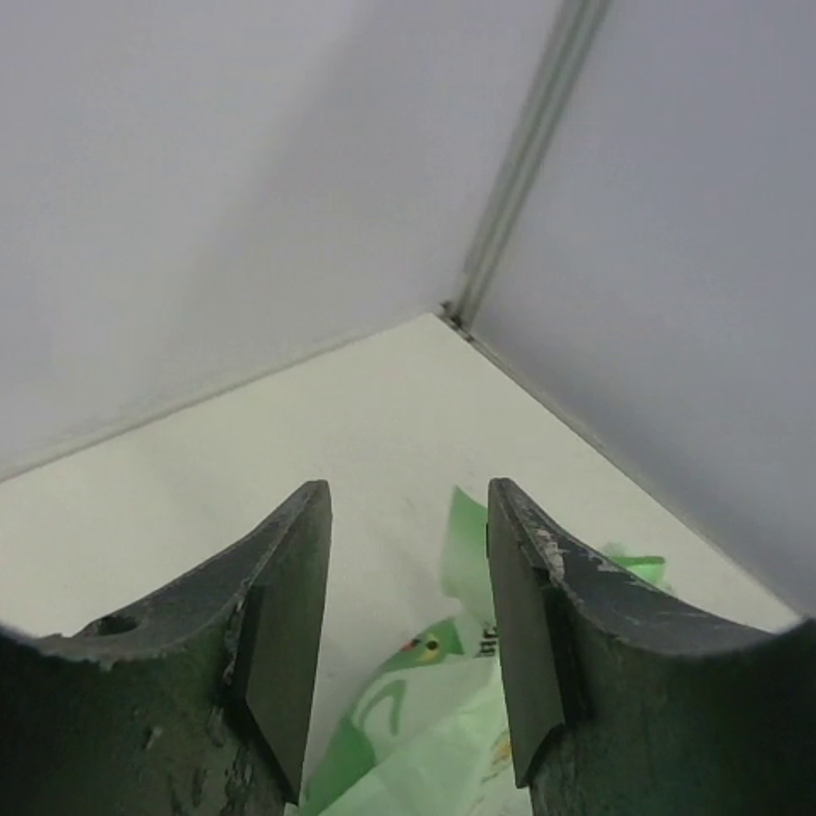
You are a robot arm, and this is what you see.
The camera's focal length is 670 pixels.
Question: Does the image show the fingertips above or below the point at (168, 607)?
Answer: above

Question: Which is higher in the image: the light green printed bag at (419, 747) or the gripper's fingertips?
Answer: the gripper's fingertips

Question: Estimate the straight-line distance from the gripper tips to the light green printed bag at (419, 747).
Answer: 249 millimetres

